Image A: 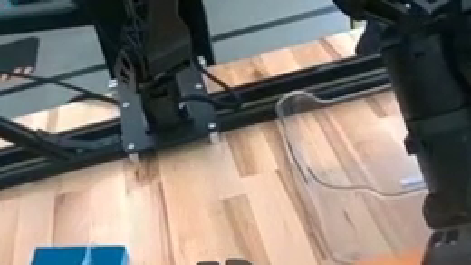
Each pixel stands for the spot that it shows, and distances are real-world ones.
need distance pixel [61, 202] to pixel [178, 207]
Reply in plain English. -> Roughly 0.159 meters in a straight line.
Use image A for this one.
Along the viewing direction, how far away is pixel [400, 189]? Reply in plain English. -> Depth: 0.645 meters.
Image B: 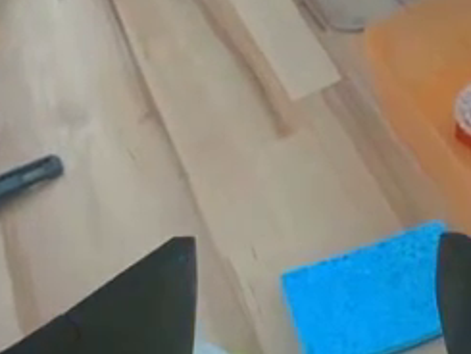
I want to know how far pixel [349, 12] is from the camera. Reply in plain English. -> Approximately 0.491 meters.
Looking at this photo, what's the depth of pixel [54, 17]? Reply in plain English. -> Looks like 0.574 meters.
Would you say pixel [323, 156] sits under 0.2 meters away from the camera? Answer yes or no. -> No.
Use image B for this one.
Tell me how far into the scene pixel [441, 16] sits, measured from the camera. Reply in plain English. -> Estimated at 0.410 meters.
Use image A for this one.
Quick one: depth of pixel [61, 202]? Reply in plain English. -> I'd estimate 0.715 meters.
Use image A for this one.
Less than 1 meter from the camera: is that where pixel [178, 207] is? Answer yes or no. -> Yes.
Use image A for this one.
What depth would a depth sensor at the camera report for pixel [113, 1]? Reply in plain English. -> About 1.119 meters.
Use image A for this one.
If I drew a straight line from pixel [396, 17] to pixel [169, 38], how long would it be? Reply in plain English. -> The distance is about 0.375 meters.
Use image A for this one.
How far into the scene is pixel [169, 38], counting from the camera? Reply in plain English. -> Somewhere near 0.687 meters.
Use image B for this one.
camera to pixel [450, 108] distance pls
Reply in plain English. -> Close to 0.423 meters.
